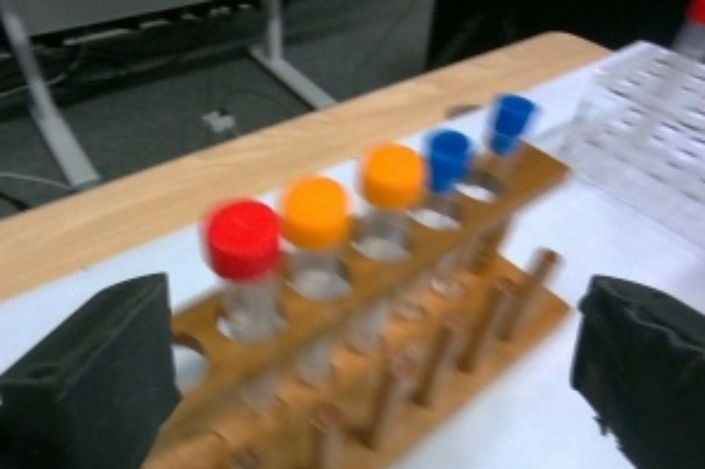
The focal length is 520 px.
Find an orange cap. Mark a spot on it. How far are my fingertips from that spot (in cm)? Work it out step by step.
Where the fingertips would meet: pixel (373, 316), depth ≈ 11.2 cm
Orange cap: pixel (313, 203), depth ≈ 15.0 cm
Ahead = object depth - fingertip depth = 15.0 - 11.2 = 3.8 cm
Right of the fingertips ≈ -1.4 cm
Down from the fingertips ≈ -3.0 cm
Total distance = √(ahead² + right² + down²) = √(3.8² + (-1.4)² + (-3.0)²) = 5.0 cm
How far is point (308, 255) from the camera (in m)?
0.157
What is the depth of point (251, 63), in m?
1.792
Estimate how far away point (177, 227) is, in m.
0.351
